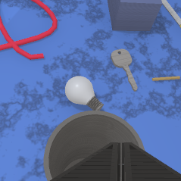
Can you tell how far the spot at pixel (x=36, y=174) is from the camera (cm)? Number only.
26

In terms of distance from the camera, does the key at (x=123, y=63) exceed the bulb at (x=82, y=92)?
Yep.

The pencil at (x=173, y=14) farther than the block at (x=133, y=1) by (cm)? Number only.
6

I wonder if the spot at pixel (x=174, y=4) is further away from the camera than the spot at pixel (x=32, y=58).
Yep.

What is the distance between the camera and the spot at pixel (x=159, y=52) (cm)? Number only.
34

